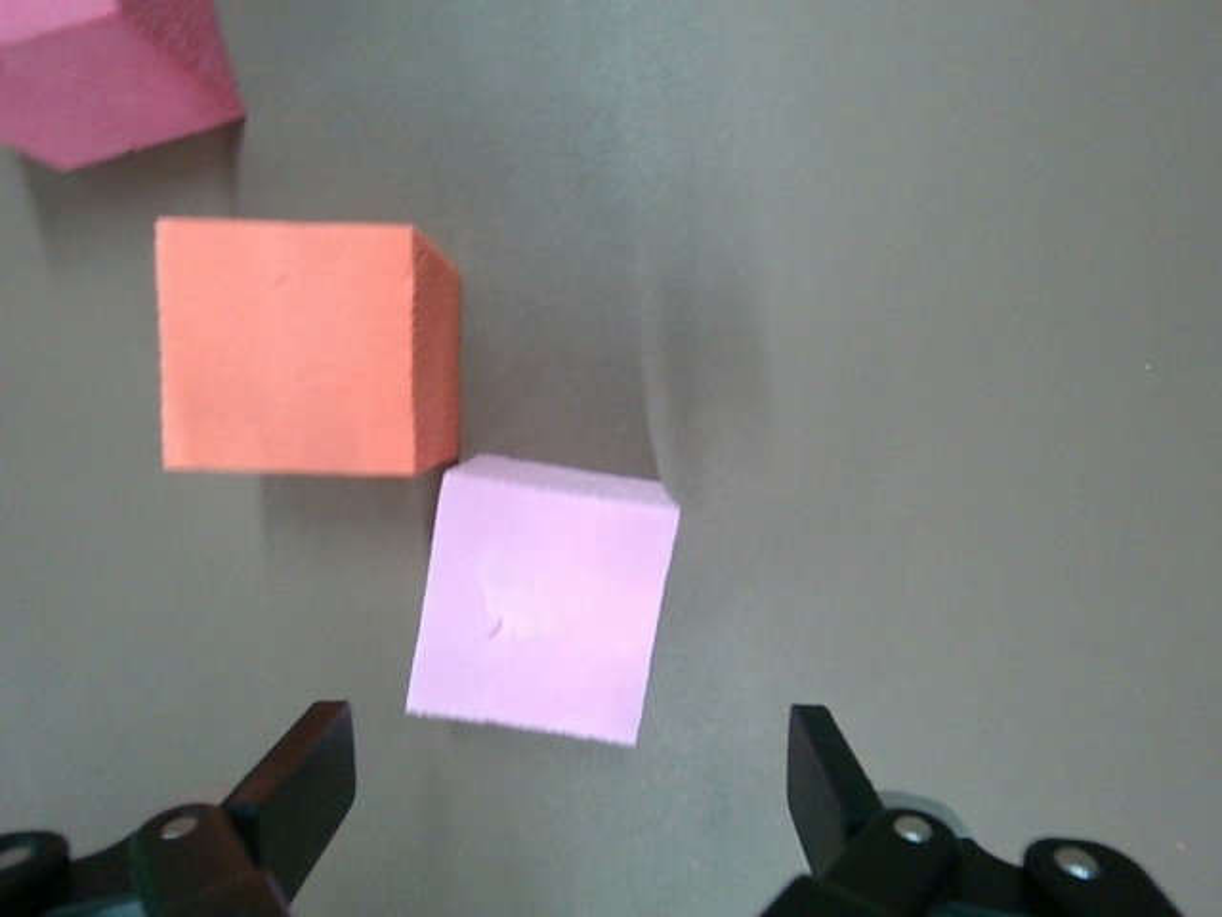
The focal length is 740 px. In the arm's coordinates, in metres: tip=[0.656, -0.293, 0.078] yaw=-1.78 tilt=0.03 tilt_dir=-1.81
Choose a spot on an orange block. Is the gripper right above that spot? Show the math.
Orange block: pixel (287, 373)
Going straight down, the gripper lands at: (573, 703)
Gap right in the image ≈ -0.067 m
Gap up in the image ≈ 0.085 m
Image right, in the arm's axes = (cos(yaw), sin(yaw)) = (cos(-1.78), sin(-1.78)) = (-0.208, -0.978)
Image up, in the arm's axes = (-sin(yaw), cos(yaw)) = (0.978, -0.208)
Move = gap right · image right + gap up · image up = -0.067 · (-0.208, -0.978) + 0.085 · (0.978, -0.208) = (0.097, 0.048) m
Goal = tip + move = (0.656, -0.293) + (0.097, 0.048) = (0.753, -0.245) m
Length of the move = √(0.097² + 0.048²) = 0.108 m
Lined up (within 0.02 m)? 0.108 ≥ 0.02, so no
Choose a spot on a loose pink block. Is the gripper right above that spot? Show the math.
Loose pink block: pixel (545, 597)
Going straight down, the gripper lands at: (573, 703)
Gap right in the image ≈ -0.006 m
Gap up in the image ≈ 0.028 m
Image right, in the arm's axes = (cos(yaw), sin(yaw)) = (cos(-1.78), sin(-1.78)) = (-0.208, -0.978)
Image up, in the arm's axes = (-sin(yaw), cos(yaw)) = (0.978, -0.208)
Move = gap right · image right + gap up · image up = -0.006 · (-0.208, -0.978) + 0.028 · (0.978, -0.208) = (0.029, 0.000) m
Goal = tip + move = (0.656, -0.293) + (0.029, 0.000) = (0.685, -0.293) m
Length of the move = √(0.029² + 0.000²) = 0.029 m
Lined up (within 0.02 m)? 0.029 ≥ 0.02, so no
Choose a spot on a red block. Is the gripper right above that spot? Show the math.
Red block: pixel (96, 79)
Going straight down, the gripper lands at: (573, 703)
Gap right in the image ≈ -0.120 m
Gap up in the image ≈ 0.163 m
Image right, in the arm's axes = (cos(yaw), sin(yaw)) = (cos(-1.78), sin(-1.78)) = (-0.208, -0.978)
Image up, in the arm's axes = (-sin(yaw), cos(yaw)) = (0.978, -0.208)
Move = gap right · image right + gap up · image up = -0.120 · (-0.208, -0.978) + 0.163 · (0.978, -0.208) = (0.184, 0.083) m
Goal = tip + move = (0.656, -0.293) + (0.184, 0.083) = (0.840, -0.210) m
Length of the move = √(0.184² + 0.083²) = 0.202 m
Lined up (within 0.02 m)? 0.202 ≥ 0.02, so no
